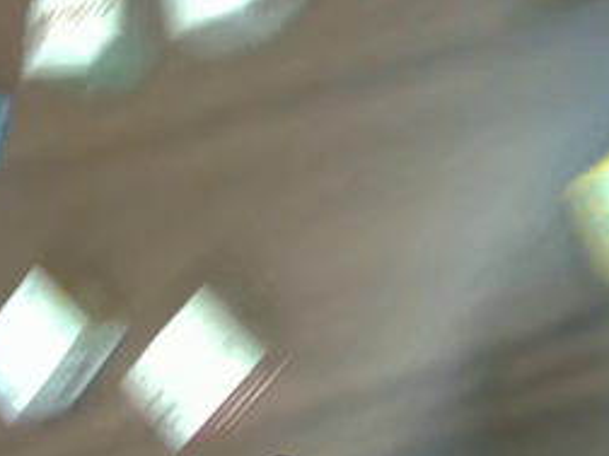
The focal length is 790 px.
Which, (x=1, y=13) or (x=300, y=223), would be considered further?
(x=1, y=13)

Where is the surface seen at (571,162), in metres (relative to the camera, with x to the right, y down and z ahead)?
(0.082, -0.020, 0.236)

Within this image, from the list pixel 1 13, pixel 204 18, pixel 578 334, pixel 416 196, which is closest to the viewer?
pixel 578 334

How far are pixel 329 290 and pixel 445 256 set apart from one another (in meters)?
0.041

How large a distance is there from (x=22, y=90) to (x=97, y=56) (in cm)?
4.7

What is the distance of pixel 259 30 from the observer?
281mm

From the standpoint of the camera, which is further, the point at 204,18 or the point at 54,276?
the point at 54,276

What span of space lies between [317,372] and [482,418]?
0.055 metres

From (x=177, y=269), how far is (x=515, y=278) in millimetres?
119

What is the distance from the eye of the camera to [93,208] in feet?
0.983

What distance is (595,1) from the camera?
0.780ft

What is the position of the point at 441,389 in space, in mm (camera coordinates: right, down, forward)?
(43, 51, 245)

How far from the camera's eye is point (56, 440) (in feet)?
0.972

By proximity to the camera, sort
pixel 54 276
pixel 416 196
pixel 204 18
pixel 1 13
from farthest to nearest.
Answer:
1. pixel 1 13
2. pixel 54 276
3. pixel 204 18
4. pixel 416 196

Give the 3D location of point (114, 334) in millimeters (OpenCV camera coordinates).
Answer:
(-66, 37, 280)

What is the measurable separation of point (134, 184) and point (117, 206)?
0.034ft

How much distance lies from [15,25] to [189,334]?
161mm

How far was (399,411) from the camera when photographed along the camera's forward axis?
249 millimetres

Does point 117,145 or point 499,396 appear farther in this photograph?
point 117,145

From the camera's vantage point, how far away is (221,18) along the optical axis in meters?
0.280

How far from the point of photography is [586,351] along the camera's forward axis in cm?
23.0

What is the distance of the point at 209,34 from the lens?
0.944 ft

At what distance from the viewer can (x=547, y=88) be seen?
0.241m
